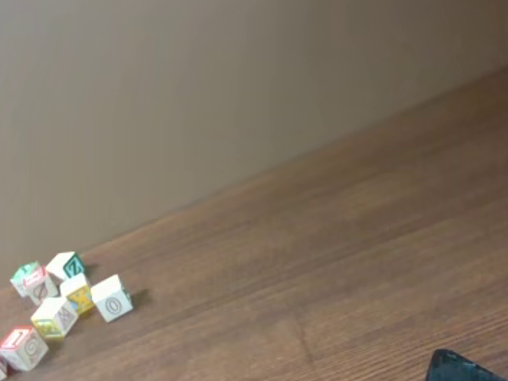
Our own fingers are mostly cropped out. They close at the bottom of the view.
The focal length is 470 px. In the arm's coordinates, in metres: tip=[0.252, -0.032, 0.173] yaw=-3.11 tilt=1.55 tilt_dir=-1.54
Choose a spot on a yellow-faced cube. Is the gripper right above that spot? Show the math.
Yellow-faced cube: pixel (75, 288)
Going straight down, the gripper lands: below the picture
Gap right in the picture: about -0.209 m
Gap up in the picture: about 0.336 m
Picture right, in the arm's axes = (cos(yaw), sin(yaw)) = (cos(-3.11), sin(-3.11)) = (-1.000, -0.032)
Picture up, in the arm's axes = (-sin(yaw), cos(yaw)) = (0.032, -1.000)
Move = gap right * picture right + gap up * picture up = -0.209 * (-1.000, -0.032) + 0.336 * (0.032, -1.000) = (0.220, -0.329) m
Goal = tip + move = (0.252, -0.032) + (0.220, -0.329) = (0.472, -0.361) m
Distance to move = sqrt(0.220^2 + (-0.329)^2) = 0.396 m
Lined up (within 0.02 m)? 0.396 >= 0.02, so no
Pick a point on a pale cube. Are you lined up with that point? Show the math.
Pale cube: pixel (55, 317)
Going straight down, the gripper lands: below the picture
Gap right in the picture: about -0.228 m
Gap up in the picture: about 0.304 m
Picture right, in the arm's axes = (cos(yaw), sin(yaw)) = (cos(-3.11), sin(-3.11)) = (-1.000, -0.032)
Picture up, in the arm's axes = (-sin(yaw), cos(yaw)) = (0.032, -1.000)
Move = gap right * picture right + gap up * picture up = -0.228 * (-1.000, -0.032) + 0.304 * (0.032, -1.000) = (0.238, -0.297) m
Goal = tip + move = (0.252, -0.032) + (0.238, -0.297) = (0.490, -0.329) m
Distance to move = sqrt(0.238^2 + (-0.297)^2) = 0.381 m
Lined up (within 0.02 m)? 0.381 >= 0.02, so no
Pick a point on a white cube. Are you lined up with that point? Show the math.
White cube: pixel (110, 295)
Going straight down, the gripper lands: below the picture
Gap right in the picture: about -0.163 m
Gap up in the picture: about 0.304 m
Picture right, in the arm's axes = (cos(yaw), sin(yaw)) = (cos(-3.11), sin(-3.11)) = (-1.000, -0.032)
Picture up, in the arm's axes = (-sin(yaw), cos(yaw)) = (0.032, -1.000)
Move = gap right * picture right + gap up * picture up = -0.163 * (-1.000, -0.032) + 0.304 * (0.032, -1.000) = (0.173, -0.299) m
Goal = tip + move = (0.252, -0.032) + (0.173, -0.299) = (0.425, -0.331) m
Distance to move = sqrt(0.173^2 + (-0.299)^2) = 0.345 m
Lined up (within 0.02 m)? 0.345 >= 0.02, so no
